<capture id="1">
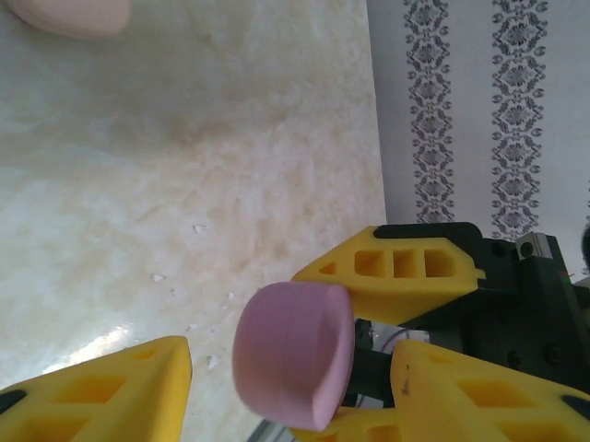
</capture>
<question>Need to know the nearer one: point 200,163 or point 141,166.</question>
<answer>Point 141,166</answer>
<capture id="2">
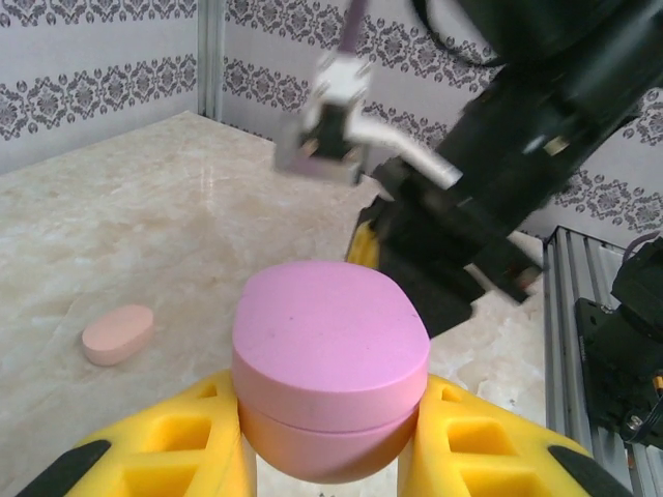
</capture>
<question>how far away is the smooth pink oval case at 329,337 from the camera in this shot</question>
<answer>Approximately 7.7 cm</answer>
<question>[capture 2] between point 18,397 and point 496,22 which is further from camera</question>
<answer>Point 18,397</answer>
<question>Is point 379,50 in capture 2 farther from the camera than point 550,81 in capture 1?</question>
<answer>Yes</answer>
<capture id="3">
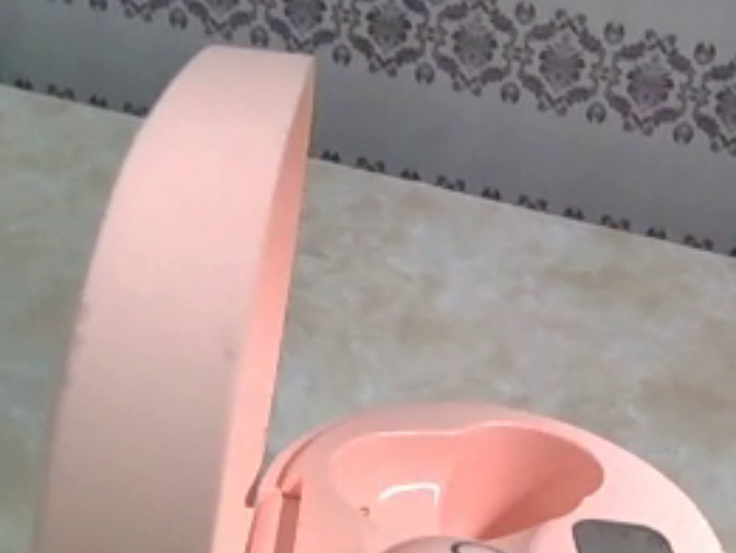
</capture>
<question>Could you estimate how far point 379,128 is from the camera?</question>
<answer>Approximately 79.0 cm</answer>
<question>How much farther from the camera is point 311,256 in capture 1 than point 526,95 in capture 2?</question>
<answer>27.1 cm</answer>
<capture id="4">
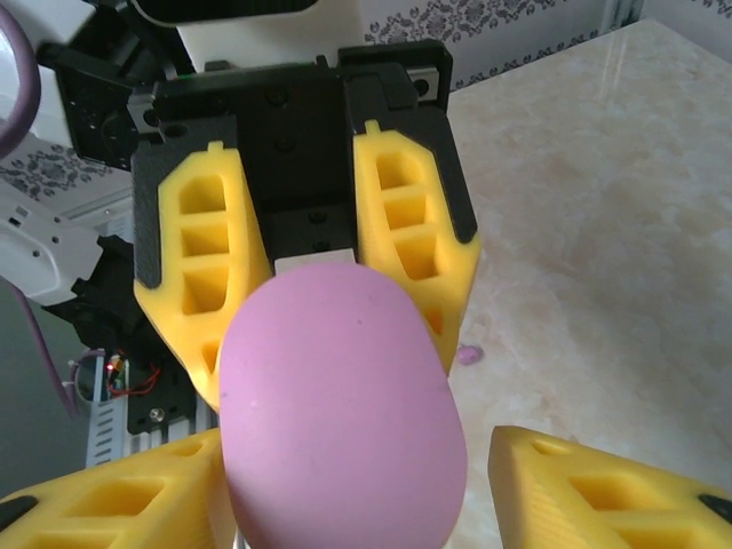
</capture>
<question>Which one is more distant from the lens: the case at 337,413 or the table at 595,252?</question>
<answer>The table</answer>
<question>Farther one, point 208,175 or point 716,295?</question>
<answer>Point 716,295</answer>
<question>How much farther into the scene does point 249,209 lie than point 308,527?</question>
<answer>Approximately 4.3 cm</answer>
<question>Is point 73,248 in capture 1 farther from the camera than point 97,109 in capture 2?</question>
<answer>No</answer>
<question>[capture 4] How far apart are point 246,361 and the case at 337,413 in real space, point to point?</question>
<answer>Approximately 1.9 cm</answer>
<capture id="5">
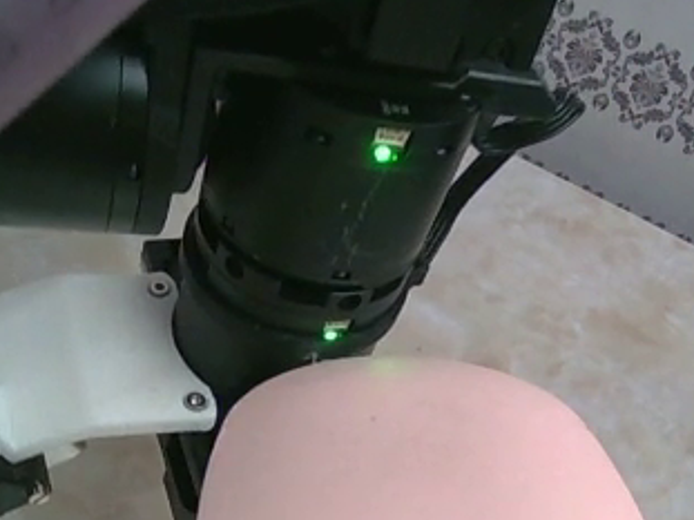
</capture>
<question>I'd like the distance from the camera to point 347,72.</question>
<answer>Approximately 17.6 cm</answer>
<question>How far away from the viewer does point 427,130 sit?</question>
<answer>Approximately 18.0 cm</answer>
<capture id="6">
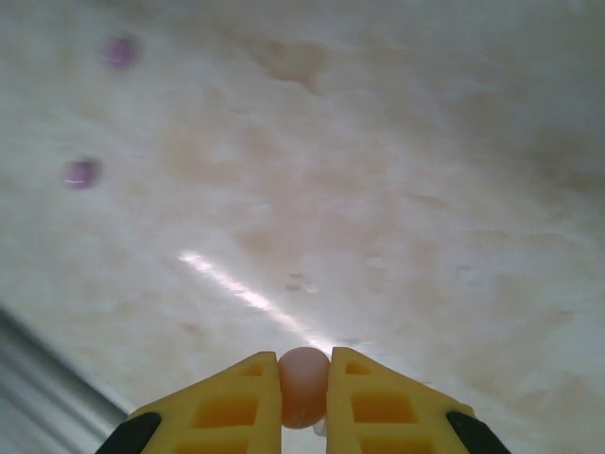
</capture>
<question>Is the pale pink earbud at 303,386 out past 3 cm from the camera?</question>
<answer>Yes</answer>
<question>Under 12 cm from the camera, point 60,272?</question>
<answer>No</answer>
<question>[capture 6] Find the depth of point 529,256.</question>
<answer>Approximately 19.9 cm</answer>
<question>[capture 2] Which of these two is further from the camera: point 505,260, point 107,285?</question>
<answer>Point 107,285</answer>
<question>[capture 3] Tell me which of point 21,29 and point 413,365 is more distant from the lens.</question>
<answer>Point 21,29</answer>
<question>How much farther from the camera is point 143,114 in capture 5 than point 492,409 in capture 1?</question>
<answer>11.0 cm</answer>
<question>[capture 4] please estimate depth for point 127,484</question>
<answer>Approximately 7.1 cm</answer>
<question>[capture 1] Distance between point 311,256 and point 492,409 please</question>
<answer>Approximately 38.4 cm</answer>
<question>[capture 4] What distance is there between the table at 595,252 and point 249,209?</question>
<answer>Approximately 43.7 cm</answer>
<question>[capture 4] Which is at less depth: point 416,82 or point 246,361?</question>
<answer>Point 246,361</answer>
